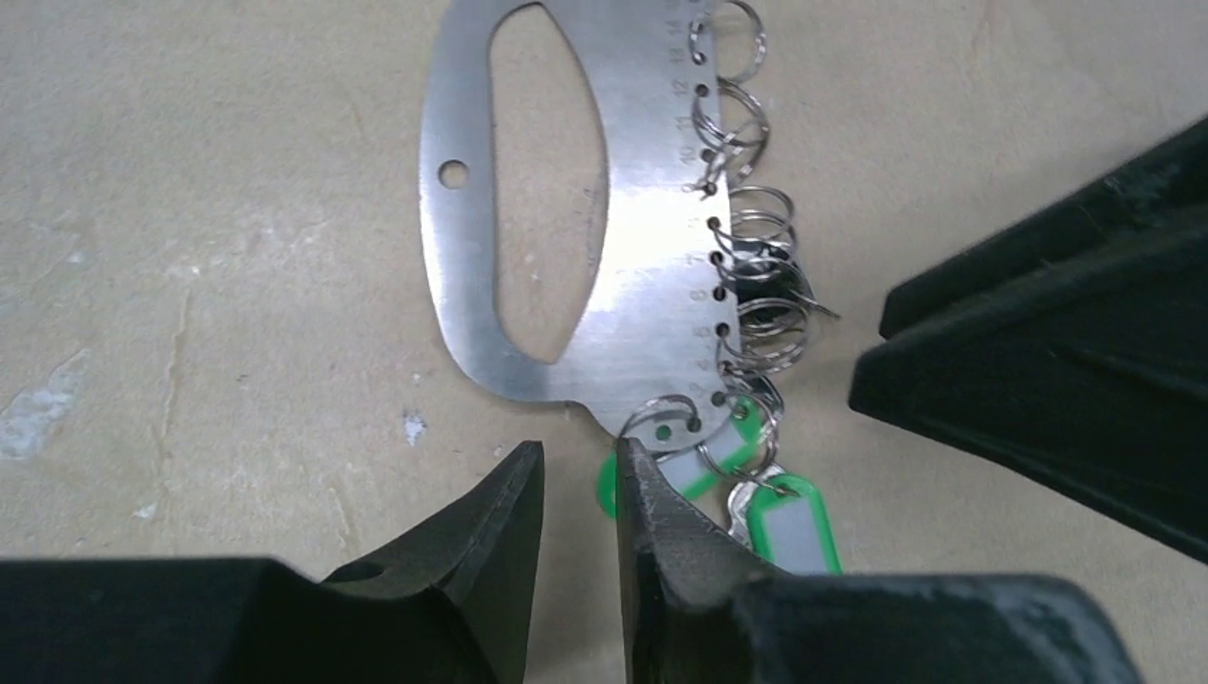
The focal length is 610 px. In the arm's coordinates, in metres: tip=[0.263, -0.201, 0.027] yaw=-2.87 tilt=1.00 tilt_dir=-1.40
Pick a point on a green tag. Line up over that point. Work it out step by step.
Green tag: pixel (787, 519)
Spot straight below the gripper: (575, 451)
Gap right in the image ~ 0.057 m
Gap up in the image ~ -0.018 m
Image right, in the arm's axes = (cos(yaw), sin(yaw)) = (cos(-2.87), sin(-2.87)) = (-0.963, -0.268)
Image up, in the arm's axes = (-sin(yaw), cos(yaw)) = (0.268, -0.963)
Move = gap right * image right + gap up * image up = 0.057 * (-0.963, -0.268) + (-0.018) * (0.268, -0.963) = (-0.060, 0.002) m
Target = tip + move = (0.263, -0.201) + (-0.060, 0.002) = (0.203, -0.199) m
Length of the move = sqrt((-0.060)**2 + 0.002**2) = 0.060 m
Lined up already (within 0.02 m)? 0.060 >= 0.02, so no
